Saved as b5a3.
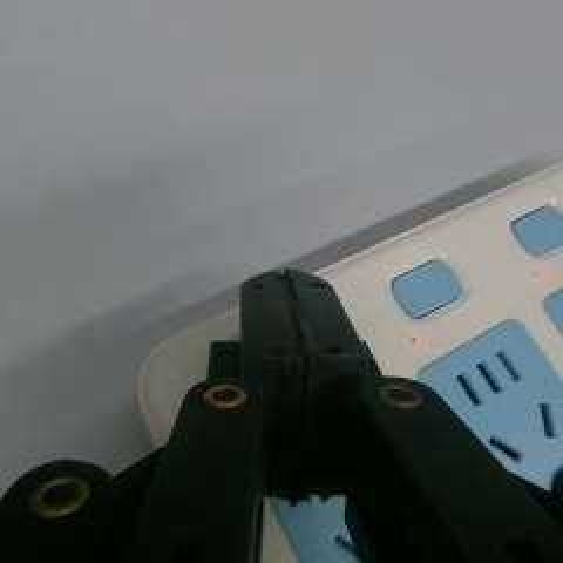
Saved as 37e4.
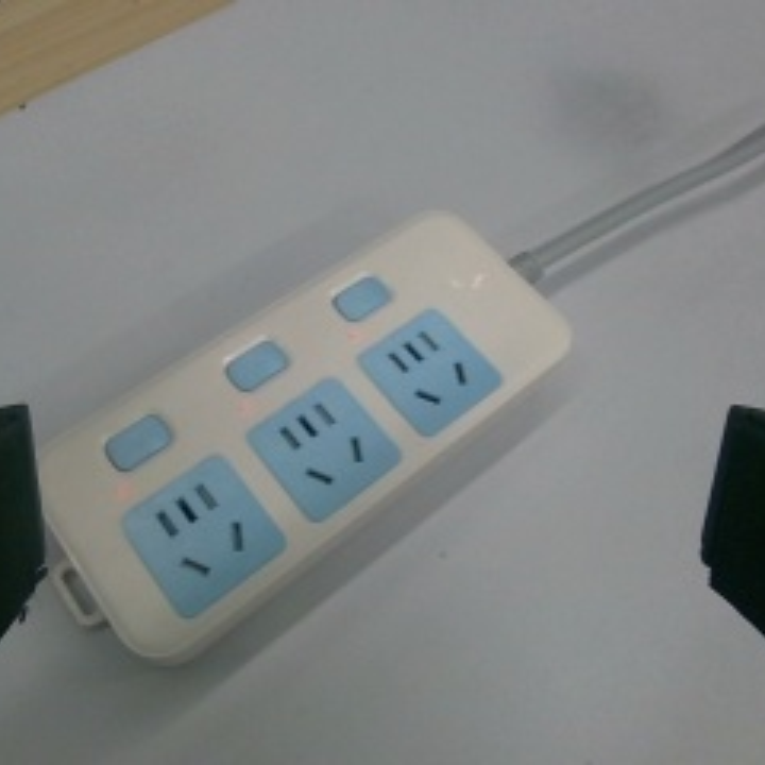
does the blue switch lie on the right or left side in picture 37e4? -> left
